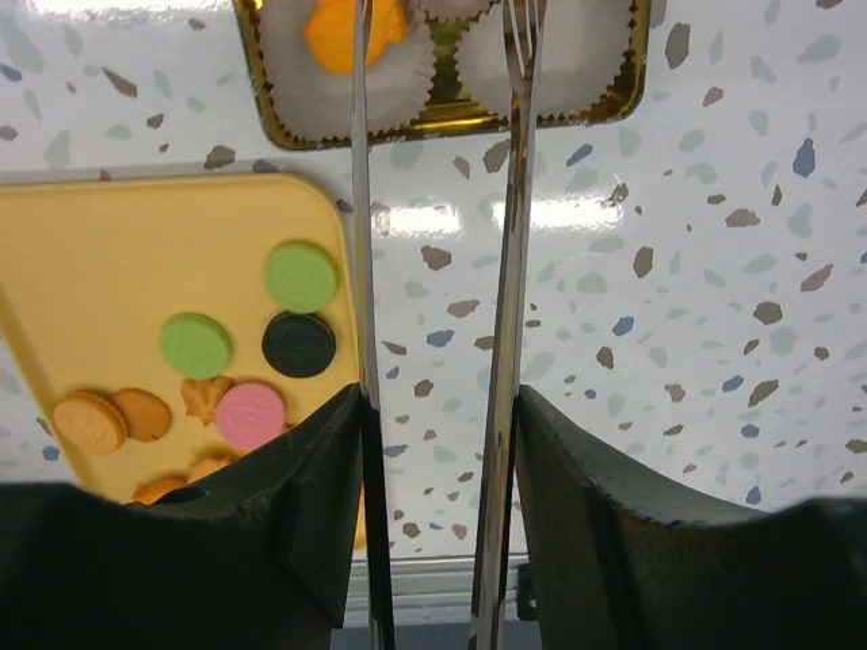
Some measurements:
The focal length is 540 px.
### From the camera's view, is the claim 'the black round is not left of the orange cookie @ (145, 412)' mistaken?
No

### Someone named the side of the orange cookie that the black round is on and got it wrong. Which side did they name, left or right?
Left

